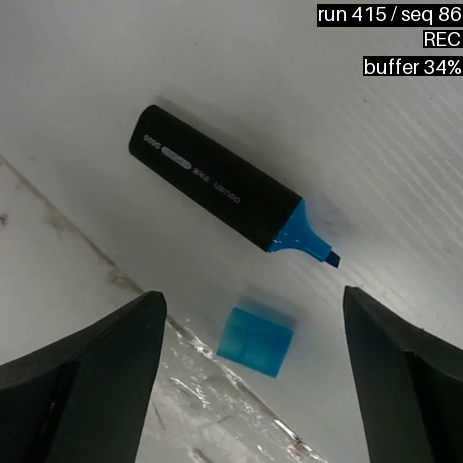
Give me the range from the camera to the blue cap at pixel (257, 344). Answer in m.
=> 0.192 m.
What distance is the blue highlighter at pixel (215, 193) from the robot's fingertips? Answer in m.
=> 0.045 m.
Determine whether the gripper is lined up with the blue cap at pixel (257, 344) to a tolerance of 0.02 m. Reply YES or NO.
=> NO.
